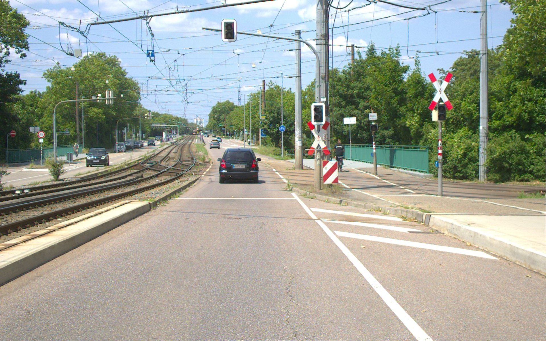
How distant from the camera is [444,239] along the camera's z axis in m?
17.5

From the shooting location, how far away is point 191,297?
10324 mm

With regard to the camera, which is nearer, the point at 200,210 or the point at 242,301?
the point at 242,301

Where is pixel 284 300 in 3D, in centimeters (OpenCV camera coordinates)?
(14, 138, 1011)

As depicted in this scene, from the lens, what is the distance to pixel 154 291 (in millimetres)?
10839

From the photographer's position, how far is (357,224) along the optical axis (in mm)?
20595

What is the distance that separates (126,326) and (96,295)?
2.09m

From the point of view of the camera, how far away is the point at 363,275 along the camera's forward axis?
1222 cm

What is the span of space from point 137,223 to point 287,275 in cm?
936

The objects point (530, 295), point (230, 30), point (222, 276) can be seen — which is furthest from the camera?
point (230, 30)

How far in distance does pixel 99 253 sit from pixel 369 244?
14.7ft

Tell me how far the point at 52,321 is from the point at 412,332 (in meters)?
3.21

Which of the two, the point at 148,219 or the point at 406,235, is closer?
the point at 406,235

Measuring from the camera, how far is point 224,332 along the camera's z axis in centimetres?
840

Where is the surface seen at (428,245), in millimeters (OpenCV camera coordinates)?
(2623, 1302, 16221)

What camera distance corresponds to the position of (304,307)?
382 inches

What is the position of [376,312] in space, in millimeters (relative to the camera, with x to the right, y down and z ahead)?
(1017, 1400, 9444)

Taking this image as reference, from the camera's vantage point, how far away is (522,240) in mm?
14527

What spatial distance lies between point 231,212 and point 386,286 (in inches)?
542

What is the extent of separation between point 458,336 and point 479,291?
9.25 feet

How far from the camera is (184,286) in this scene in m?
11.0

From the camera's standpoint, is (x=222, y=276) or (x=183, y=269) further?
(x=183, y=269)

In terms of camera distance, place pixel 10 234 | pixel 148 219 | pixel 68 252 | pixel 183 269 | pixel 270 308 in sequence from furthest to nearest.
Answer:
pixel 148 219, pixel 10 234, pixel 68 252, pixel 183 269, pixel 270 308
